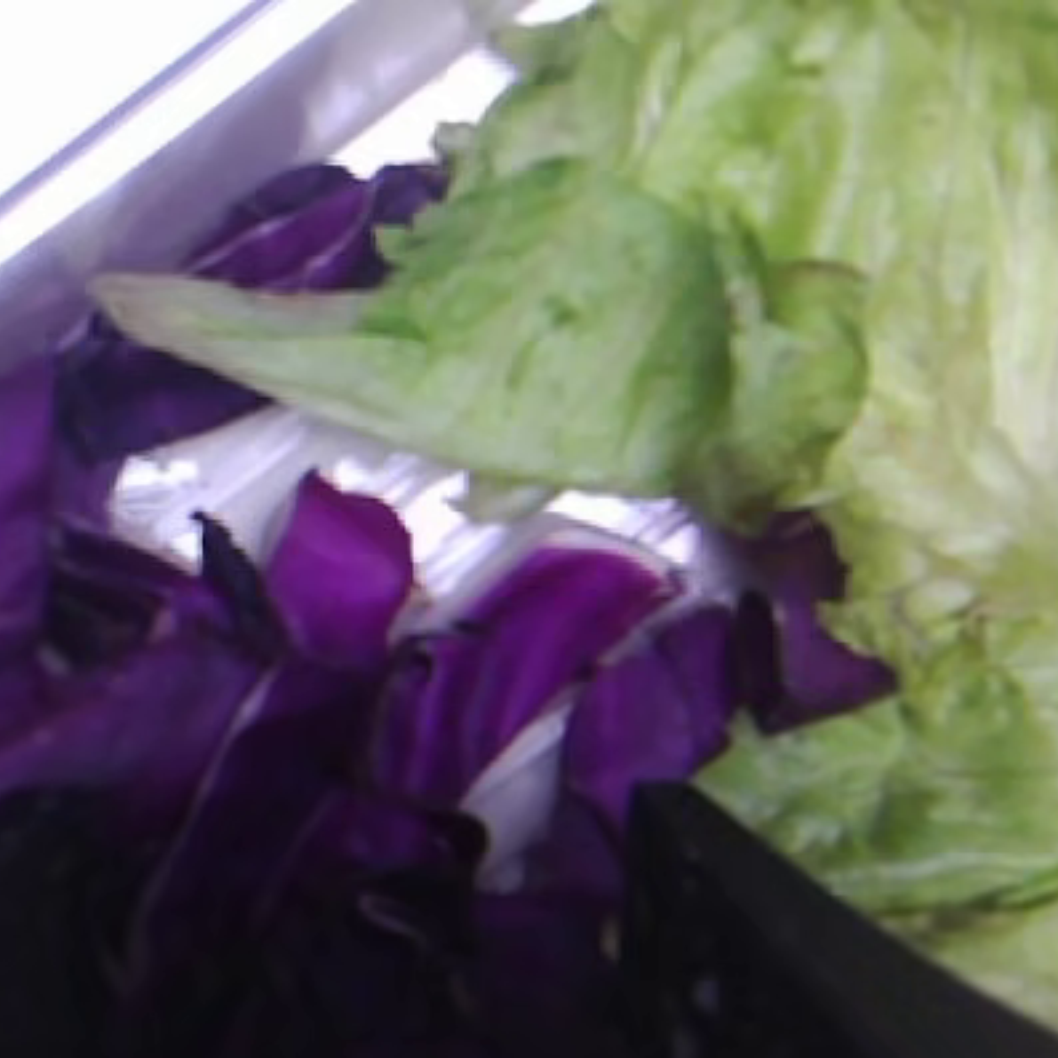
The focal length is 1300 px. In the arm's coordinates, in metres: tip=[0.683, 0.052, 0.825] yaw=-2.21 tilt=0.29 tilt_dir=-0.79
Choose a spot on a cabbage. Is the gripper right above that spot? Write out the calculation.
Cabbage: at (262, 800)
Spot straight below the gripper: (350, 859)
Offset right in the image ≈ -0.008 m
Offset up in the image ≈ 0.006 m
Image right, in the arm's axes = (cos(yaw), sin(yaw)) = (cos(-2.21), sin(-2.21)) = (-0.597, -0.803)
Image up, in the arm's axes = (-sin(yaw), cos(yaw)) = (0.803, -0.597)
Move = offset right × image right + offset up × image up = -0.008 × (-0.597, -0.803) + 0.006 × (0.803, -0.597) = (0.010, 0.003) m
Target = tip + move = (0.683, 0.052) + (0.010, 0.003) = (0.693, 0.055) m
Distance to move = √(0.010² + 0.003²) = 0.010 m
Lined up (within 0.02 m)? 0.010 < 0.02, so yes
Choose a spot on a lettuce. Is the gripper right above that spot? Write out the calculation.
Lettuce: at (819, 401)
Spot straight below the gripper: (350, 859)
Offset right in the image ≈ 0.040 m
Offset up in the image ≈ 0.043 m
Image right, in the arm's axes = (cos(yaw), sin(yaw)) = (cos(-2.21), sin(-2.21)) = (-0.597, -0.803)
Image up, in the arm's axes = (-sin(yaw), cos(yaw)) = (0.803, -0.597)
Move = offset right × image right + offset up × image up = 0.040 × (-0.597, -0.803) + 0.043 × (0.803, -0.597) = (0.011, -0.058) m
Target = tip + move = (0.683, 0.052) + (0.011, -0.058) = (0.694, -0.006) m
Distance to move = √(0.011² + (-0.058)²) = 0.059 m
Lined up (within 0.02 m)? 0.059 ≥ 0.02, so no
